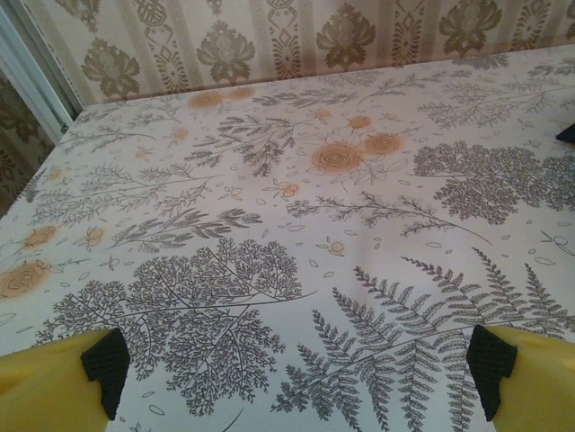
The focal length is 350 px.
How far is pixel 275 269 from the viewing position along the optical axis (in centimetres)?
21.5

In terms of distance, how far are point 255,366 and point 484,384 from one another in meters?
0.115

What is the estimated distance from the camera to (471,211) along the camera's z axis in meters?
0.230

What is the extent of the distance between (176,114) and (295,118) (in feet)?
0.427

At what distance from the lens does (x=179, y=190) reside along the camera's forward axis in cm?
28.0

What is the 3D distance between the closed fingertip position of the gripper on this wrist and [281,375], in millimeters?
88

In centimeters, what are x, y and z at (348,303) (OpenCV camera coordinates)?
(3.2, 4.8, 19.3)

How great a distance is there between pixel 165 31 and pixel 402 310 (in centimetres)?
38.6

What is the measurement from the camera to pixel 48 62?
39.3cm

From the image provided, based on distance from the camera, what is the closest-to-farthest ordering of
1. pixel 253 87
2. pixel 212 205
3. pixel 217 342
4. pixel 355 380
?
pixel 355 380 < pixel 217 342 < pixel 212 205 < pixel 253 87

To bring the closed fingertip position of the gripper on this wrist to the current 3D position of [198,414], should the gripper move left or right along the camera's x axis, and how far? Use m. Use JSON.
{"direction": "left", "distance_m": 0.045}

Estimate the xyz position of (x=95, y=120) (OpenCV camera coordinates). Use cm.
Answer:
(-21.5, -10.6, 38.3)

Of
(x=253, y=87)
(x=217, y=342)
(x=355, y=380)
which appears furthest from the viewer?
(x=253, y=87)

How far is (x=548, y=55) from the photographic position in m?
0.370

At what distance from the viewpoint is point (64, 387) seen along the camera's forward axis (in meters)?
0.071

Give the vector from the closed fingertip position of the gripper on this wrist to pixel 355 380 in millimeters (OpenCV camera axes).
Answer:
(29, 43, 71)

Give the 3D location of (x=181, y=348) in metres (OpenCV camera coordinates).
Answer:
(-0.058, 0.071, 0.186)

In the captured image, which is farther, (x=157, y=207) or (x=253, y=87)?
(x=253, y=87)

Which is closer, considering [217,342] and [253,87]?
[217,342]

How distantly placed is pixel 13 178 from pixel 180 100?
19.4 centimetres

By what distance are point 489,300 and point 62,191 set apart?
0.330 m

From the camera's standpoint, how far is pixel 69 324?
205mm

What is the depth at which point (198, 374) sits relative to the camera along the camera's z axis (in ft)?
0.576

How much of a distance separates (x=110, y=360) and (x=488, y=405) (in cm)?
9.5

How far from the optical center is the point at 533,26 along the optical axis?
1.318ft

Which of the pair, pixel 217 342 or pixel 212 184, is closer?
pixel 217 342

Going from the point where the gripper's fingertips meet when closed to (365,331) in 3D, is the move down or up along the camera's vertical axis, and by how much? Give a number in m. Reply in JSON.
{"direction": "down", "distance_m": 0.025}
